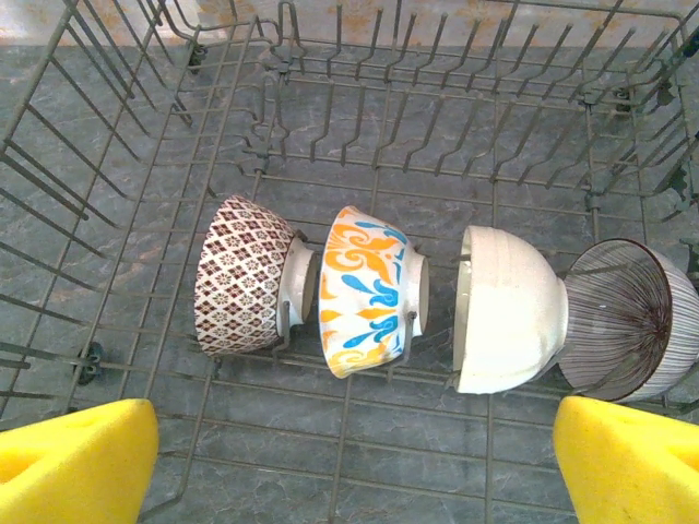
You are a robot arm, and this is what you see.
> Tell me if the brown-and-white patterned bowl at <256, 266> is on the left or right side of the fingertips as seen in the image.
Left.
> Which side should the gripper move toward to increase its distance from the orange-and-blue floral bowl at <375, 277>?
Left.
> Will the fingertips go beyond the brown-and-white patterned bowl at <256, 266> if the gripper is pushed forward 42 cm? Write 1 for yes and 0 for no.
1
